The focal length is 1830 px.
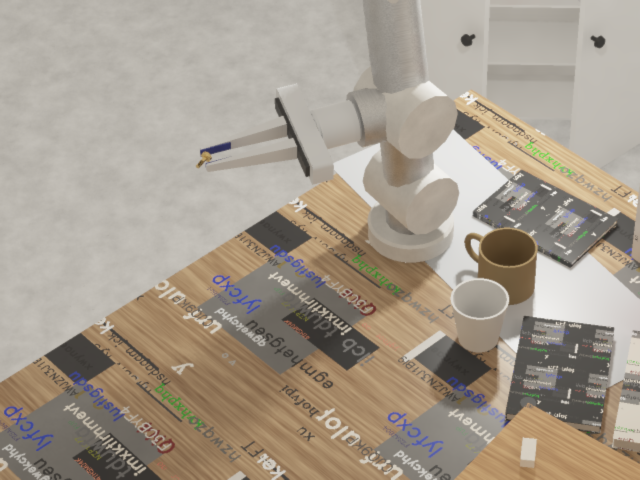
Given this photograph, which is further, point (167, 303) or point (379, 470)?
point (167, 303)

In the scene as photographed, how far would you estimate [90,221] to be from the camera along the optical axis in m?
4.10

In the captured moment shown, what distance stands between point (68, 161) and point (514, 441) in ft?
7.31

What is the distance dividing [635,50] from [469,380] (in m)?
1.64

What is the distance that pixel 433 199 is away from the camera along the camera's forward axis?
2.67 meters

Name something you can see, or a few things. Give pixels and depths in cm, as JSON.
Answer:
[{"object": "mug", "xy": [506, 260], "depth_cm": 271.1}, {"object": "cup", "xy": [479, 313], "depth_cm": 262.1}]

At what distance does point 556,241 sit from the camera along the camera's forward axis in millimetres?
2741

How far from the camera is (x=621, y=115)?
4.11m

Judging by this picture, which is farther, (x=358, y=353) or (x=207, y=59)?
(x=207, y=59)

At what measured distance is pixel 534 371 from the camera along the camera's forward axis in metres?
2.54

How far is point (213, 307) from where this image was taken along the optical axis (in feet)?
8.79

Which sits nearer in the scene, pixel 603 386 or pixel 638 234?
pixel 603 386

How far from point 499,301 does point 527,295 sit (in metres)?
0.09

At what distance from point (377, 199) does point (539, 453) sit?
24.60 inches

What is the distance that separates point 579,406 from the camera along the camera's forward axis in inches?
98.18

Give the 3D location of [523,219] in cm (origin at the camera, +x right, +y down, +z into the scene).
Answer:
(30.9, -3.1, 277.9)

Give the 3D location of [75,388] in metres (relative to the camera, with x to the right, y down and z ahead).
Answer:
(-0.344, 0.209, 2.570)

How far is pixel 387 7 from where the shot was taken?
238.8 cm
